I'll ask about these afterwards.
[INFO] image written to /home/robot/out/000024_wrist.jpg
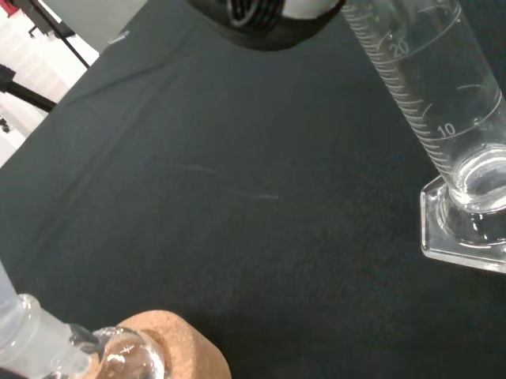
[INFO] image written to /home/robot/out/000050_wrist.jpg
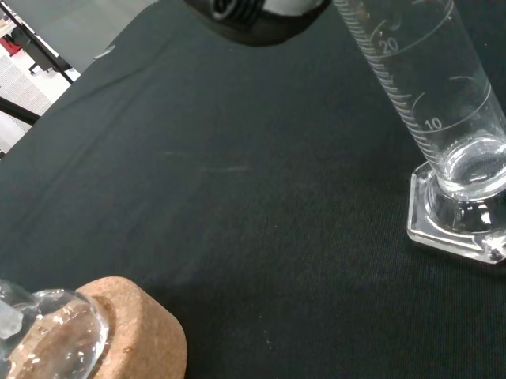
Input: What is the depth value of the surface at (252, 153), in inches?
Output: Approx. 11.2in
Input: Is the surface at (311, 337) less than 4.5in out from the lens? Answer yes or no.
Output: No
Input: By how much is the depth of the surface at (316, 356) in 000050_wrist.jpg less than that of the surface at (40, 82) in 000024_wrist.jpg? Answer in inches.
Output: 106.4in
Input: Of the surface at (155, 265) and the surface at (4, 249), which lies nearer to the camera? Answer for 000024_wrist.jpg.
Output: The surface at (155, 265)
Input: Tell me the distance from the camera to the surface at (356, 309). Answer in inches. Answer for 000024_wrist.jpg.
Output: Approx. 8.3in
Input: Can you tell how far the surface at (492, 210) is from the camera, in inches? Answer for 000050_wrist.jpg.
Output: Approx. 6.1in
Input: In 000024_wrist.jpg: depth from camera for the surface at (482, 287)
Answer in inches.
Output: Approx. 7.4in
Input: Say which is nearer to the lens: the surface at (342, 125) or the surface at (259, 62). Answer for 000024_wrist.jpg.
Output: The surface at (342, 125)
